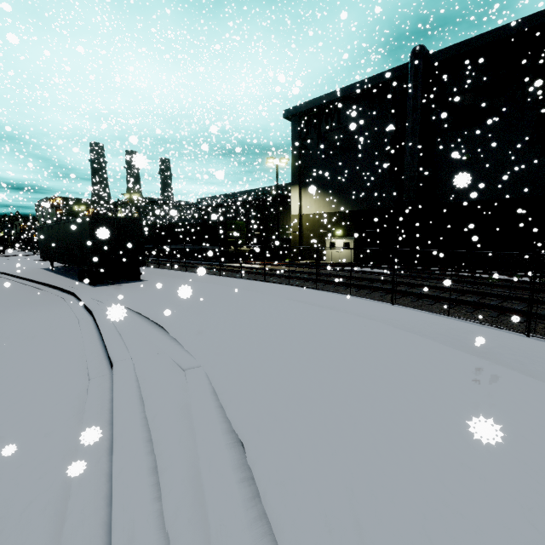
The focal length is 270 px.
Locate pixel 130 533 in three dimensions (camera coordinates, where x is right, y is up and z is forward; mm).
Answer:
(-1142, -2103, 2195)

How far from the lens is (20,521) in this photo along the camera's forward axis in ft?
8.46

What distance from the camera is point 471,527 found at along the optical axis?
2.23 metres

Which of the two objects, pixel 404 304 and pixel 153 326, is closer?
pixel 153 326

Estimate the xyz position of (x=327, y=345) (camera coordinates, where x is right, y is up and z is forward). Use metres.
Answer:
(1.22, -1.62, 6.05)

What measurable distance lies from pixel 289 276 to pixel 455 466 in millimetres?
12058

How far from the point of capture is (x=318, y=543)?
2.12m

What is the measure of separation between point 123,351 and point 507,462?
6393mm

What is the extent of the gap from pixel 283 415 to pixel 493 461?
2319 mm

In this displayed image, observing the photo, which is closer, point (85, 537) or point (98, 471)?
point (85, 537)

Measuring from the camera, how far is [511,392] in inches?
163

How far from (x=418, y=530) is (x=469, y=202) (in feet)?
77.1

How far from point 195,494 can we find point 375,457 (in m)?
1.88

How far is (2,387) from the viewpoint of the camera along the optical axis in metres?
4.97

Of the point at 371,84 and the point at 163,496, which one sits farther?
the point at 371,84

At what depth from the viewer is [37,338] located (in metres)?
7.50

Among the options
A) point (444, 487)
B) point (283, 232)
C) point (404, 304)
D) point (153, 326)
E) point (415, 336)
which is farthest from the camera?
point (283, 232)

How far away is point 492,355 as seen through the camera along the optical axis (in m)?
6.23

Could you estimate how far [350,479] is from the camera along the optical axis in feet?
8.78

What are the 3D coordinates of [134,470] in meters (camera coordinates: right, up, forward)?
(-1.41, -2.03, 2.79)

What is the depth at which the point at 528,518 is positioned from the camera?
2.30 m

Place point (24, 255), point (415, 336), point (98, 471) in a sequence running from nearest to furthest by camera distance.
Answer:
point (98, 471)
point (415, 336)
point (24, 255)

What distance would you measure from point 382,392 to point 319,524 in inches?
91.0
